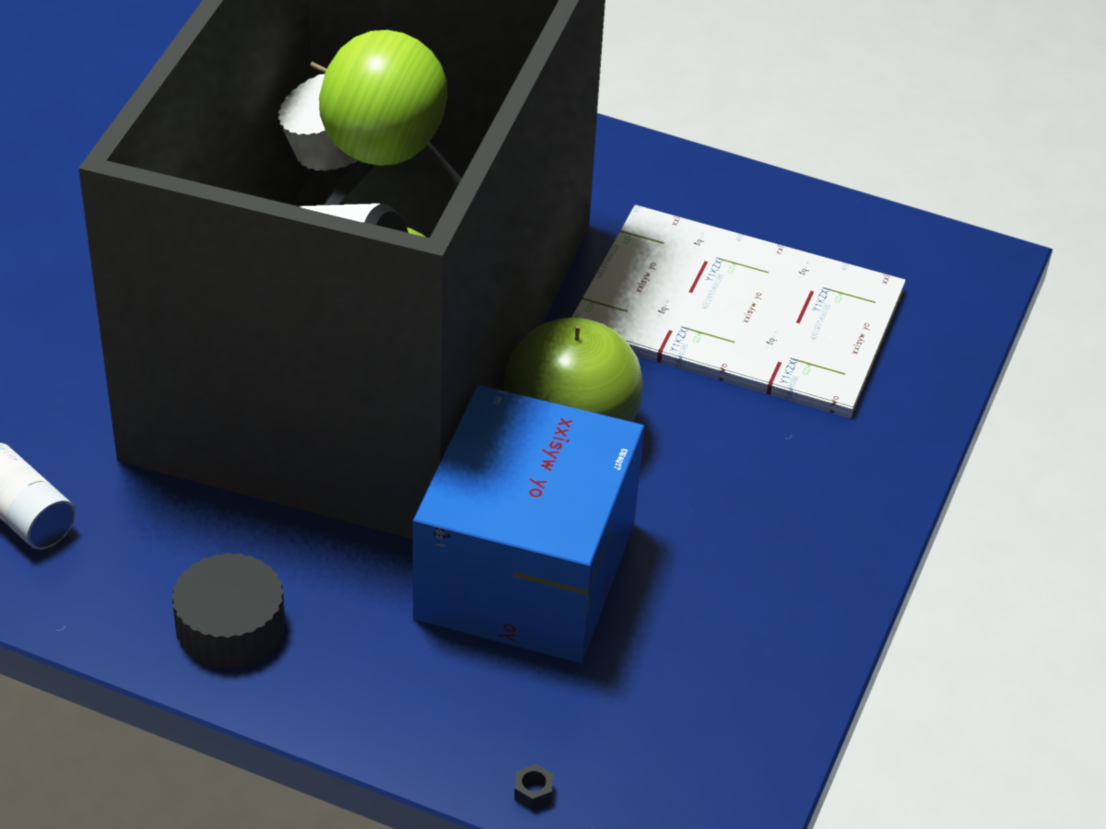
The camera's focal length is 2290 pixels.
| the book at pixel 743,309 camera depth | 145 centimeters. |
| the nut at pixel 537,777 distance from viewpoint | 119 centimeters. |
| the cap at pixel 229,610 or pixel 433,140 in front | The cap at pixel 229,610. |
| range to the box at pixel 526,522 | 121 centimeters. |
